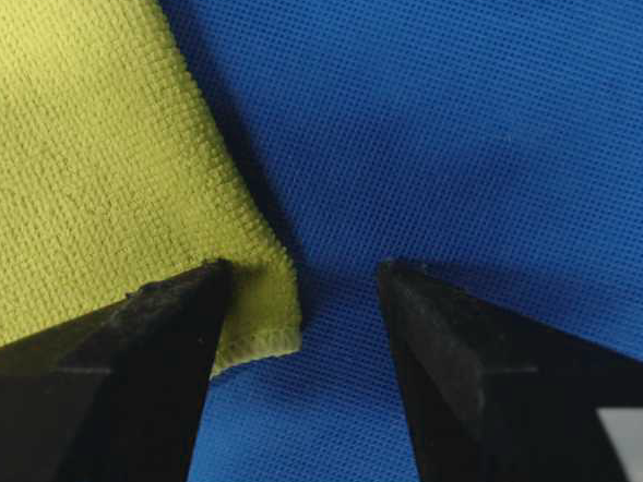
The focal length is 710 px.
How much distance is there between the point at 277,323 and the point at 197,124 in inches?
1.92

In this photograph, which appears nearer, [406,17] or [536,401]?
[536,401]

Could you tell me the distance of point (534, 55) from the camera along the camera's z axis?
167 mm

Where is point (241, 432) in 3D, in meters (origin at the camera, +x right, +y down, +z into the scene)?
(-0.019, 0.047, 0.172)

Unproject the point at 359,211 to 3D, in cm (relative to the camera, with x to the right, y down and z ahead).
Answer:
(0.9, -0.7, 16.9)

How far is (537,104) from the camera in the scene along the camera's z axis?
0.167m

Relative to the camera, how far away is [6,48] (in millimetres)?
160

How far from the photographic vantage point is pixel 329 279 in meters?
0.170

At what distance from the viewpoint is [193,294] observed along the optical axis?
130 millimetres

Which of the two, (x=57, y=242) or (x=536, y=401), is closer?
(x=536, y=401)

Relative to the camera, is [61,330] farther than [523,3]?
No

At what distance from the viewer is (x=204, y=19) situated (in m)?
0.169

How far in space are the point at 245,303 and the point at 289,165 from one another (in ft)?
0.114

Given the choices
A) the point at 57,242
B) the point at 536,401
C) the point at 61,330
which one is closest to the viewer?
the point at 536,401

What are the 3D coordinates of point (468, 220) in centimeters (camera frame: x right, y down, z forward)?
(3.5, -0.5, 16.9)

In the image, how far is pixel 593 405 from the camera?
0.079m

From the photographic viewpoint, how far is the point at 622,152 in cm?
16.7

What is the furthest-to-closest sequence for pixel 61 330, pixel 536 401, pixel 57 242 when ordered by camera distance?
1. pixel 57 242
2. pixel 61 330
3. pixel 536 401

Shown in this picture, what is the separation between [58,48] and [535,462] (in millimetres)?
135

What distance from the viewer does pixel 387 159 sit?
0.553 feet

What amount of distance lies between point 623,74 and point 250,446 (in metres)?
0.125

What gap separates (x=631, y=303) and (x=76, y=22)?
0.471 ft

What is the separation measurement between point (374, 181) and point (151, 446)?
0.084m
